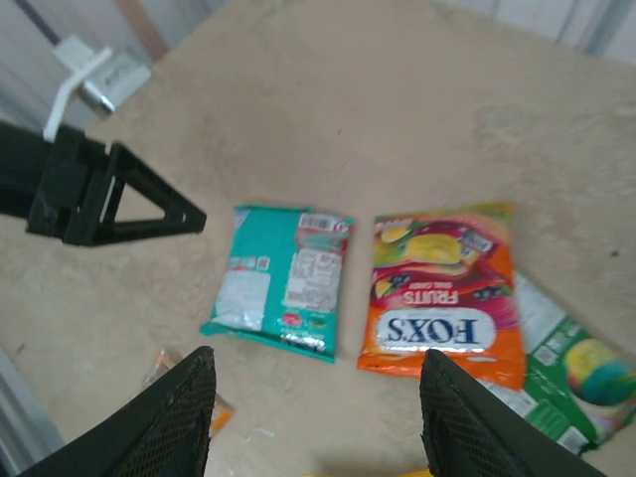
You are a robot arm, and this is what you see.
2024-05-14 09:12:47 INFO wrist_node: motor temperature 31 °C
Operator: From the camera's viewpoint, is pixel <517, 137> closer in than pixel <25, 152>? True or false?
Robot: False
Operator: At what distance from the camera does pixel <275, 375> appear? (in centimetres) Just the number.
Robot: 37.5
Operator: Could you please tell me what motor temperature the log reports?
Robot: The log reports a motor temperature of 31 °C.
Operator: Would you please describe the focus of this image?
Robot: Slightly soft and blurry
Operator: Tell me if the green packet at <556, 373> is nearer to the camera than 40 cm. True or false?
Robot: True
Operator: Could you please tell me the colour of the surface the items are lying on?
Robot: Beige or light brown
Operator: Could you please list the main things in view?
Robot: There are several colourful packets and a small wrapped item on a beige surface, with black gripper fingers at the bottom and another black gripper at the left.
